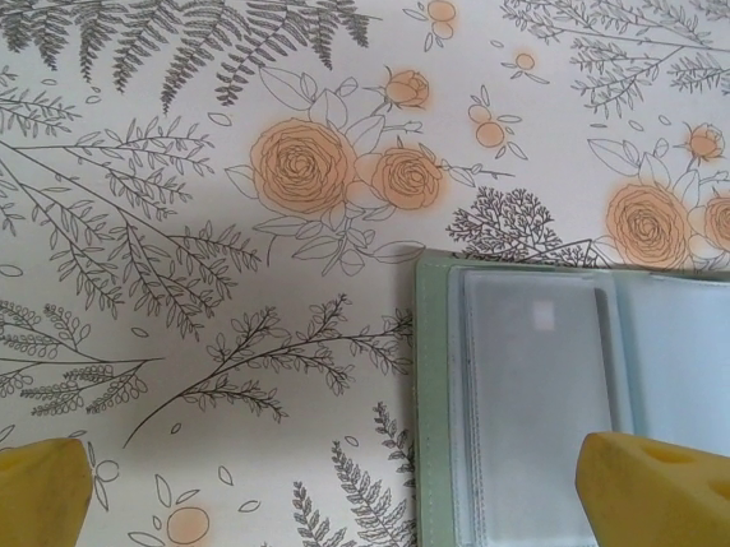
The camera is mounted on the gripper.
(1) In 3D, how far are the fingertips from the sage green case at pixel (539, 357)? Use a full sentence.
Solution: The distance from the fingertips to the sage green case at pixel (539, 357) is 110 millimeters.
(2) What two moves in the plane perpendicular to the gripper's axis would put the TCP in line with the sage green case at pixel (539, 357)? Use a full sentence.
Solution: To center the sage green case at pixel (539, 357) on the tool axis, the gripper moves 73 millimeters to the right and 31 millimeters down.
